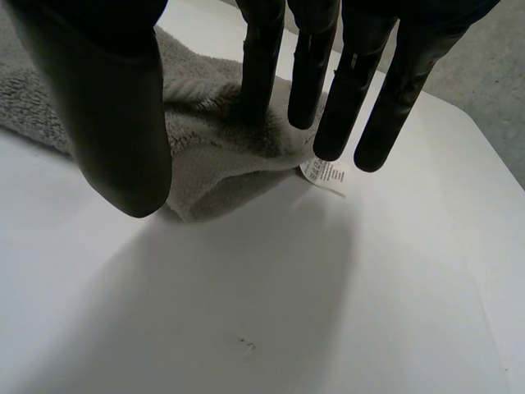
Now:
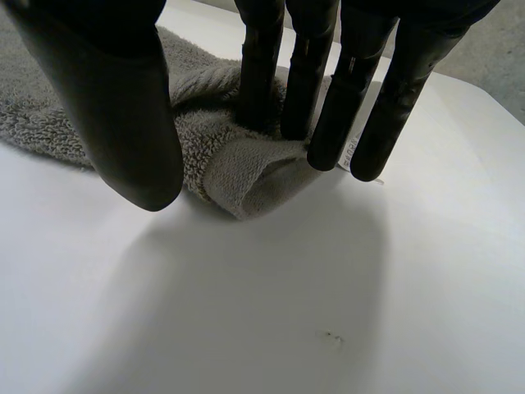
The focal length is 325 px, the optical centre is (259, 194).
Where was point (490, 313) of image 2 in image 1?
[407, 335]
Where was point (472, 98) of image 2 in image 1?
[453, 122]
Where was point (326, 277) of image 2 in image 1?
[255, 287]
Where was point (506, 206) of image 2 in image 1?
[454, 234]
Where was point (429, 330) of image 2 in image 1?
[342, 347]
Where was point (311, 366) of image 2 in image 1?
[217, 370]
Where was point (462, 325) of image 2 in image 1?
[376, 345]
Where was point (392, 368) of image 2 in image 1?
[296, 380]
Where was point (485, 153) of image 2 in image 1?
[449, 180]
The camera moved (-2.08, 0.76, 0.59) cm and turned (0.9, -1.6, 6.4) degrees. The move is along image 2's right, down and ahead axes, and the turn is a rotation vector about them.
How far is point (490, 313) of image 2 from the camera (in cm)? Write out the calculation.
In image 1: (407, 335)
Lens distortion: small
Corrected for the turn = (407, 335) rotated by (-0.9, 1.6, -6.4) degrees = (435, 325)
Parallax in x = 435 - 490 = -55 px
Pixels from centre = 435 - 259 = 176 px
Depth = (focal length · move right - pixels from centre · move ahead) / parallax = (325 · (-2.08) - 176 · 0.59) / (-55) = (-676 - 103.84) / (-55) = -779.84 / (-55) = 14.2 cm
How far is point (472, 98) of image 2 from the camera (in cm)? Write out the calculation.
In image 1: (453, 122)
Lens distortion: small
Corrected for the turn = (453, 122) rotated by (-0.9, 1.6, -6.4) degrees = (456, 104)
Parallax in x = 456 - 472 = -16 px
Pixels from centre = 456 - 259 = 197 px
Depth = (focal length · move right - pixels from centre · move ahead) / parallax = (325 · (-2.08) - 197 · 0.59) / (-16) = (-676 - 116.23) / (-16) = -792.23 / (-16) = 49.5 cm
